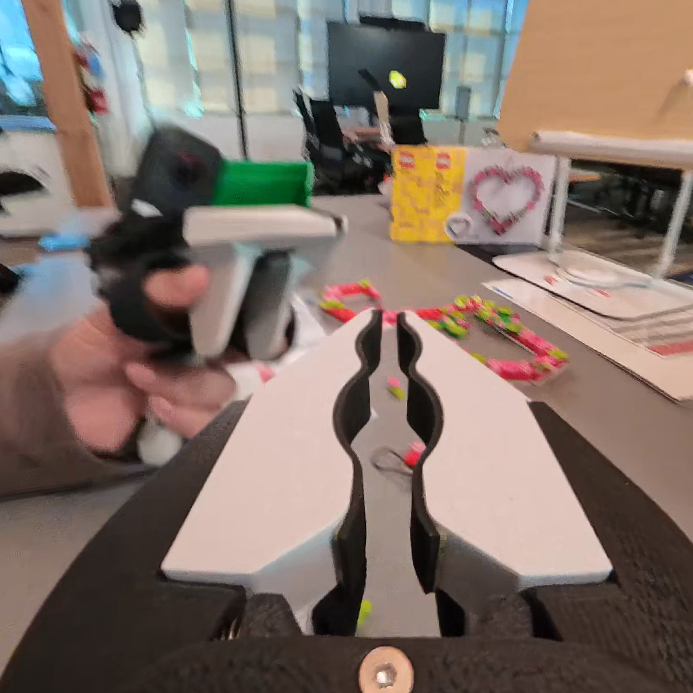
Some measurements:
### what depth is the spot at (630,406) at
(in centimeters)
Its depth is about 33.3 centimeters.

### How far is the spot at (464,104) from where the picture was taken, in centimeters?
Around 474.9 centimeters.

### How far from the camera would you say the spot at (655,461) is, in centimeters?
27.9 centimeters from the camera.

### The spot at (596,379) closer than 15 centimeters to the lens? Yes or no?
no

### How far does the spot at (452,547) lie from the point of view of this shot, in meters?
Roughly 0.067 meters.

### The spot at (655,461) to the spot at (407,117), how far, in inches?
It comes to 107.4 inches.

